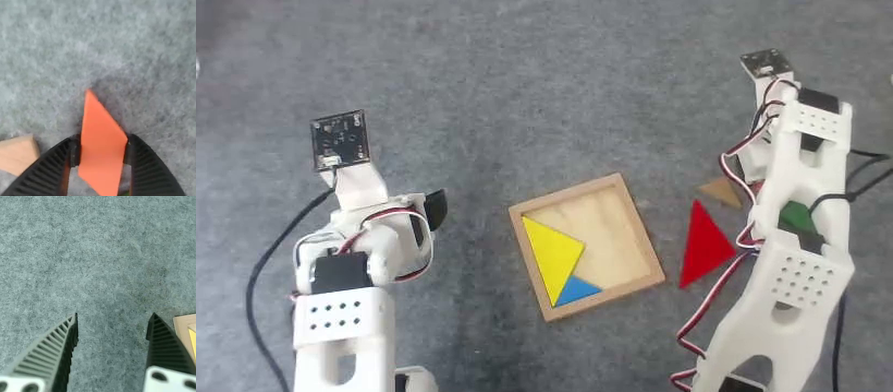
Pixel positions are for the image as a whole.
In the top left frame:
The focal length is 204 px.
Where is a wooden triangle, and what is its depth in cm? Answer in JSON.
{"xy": [6, 154], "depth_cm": 10.9}
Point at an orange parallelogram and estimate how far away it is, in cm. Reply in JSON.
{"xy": [101, 144], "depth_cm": 11.1}
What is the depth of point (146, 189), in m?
0.083
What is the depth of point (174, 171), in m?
0.127
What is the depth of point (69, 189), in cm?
12.8
